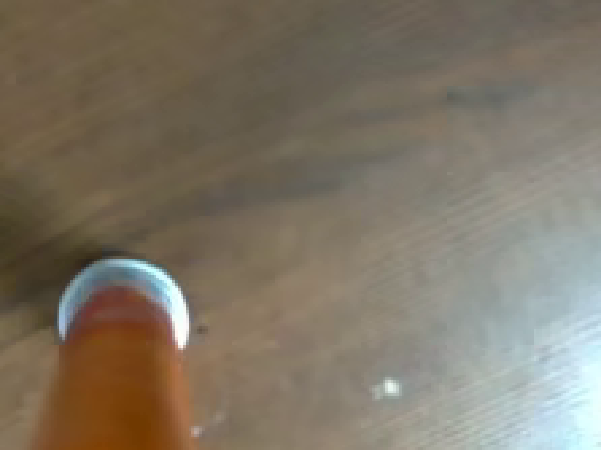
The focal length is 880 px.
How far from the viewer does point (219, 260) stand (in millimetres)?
236

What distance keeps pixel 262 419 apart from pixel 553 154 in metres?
0.11

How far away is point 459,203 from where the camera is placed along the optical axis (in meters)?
0.24

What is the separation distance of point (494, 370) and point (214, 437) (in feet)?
0.27

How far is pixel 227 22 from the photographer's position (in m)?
0.23

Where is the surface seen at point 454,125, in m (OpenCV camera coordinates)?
(0.039, -0.026, 0.242)

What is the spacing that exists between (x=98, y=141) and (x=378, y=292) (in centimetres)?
8.6

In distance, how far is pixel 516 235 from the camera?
249 mm

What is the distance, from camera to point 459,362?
25.3 cm

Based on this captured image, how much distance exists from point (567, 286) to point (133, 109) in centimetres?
12.9

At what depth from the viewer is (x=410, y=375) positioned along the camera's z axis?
0.823ft

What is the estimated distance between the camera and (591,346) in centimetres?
25.8

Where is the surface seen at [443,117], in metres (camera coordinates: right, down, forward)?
(0.036, -0.028, 0.241)

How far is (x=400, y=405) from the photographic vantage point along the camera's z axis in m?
0.25

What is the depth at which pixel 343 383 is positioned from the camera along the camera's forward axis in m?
0.25

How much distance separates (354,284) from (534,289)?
0.05 meters

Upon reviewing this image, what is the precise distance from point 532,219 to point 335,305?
2.29 inches

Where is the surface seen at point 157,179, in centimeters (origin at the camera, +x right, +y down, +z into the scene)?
(-3.8, -1.2, 23.0)
